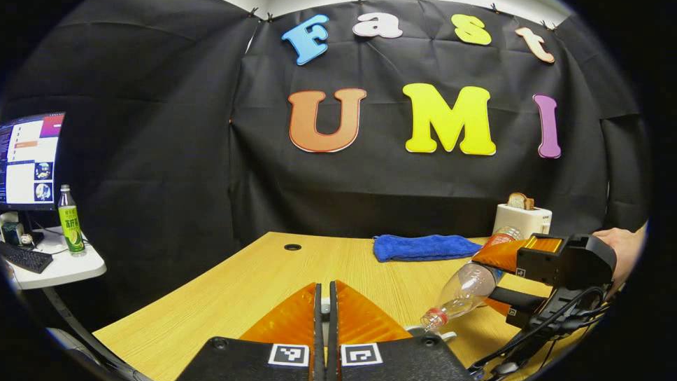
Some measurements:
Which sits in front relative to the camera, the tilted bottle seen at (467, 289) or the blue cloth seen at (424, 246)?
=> the tilted bottle
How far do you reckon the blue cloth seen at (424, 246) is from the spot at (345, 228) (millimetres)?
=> about 289 mm
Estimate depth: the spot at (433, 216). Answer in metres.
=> about 0.685 m
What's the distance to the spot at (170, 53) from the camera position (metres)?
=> about 0.478 m
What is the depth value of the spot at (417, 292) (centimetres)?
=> about 36.6 cm
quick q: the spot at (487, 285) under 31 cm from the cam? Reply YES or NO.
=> YES
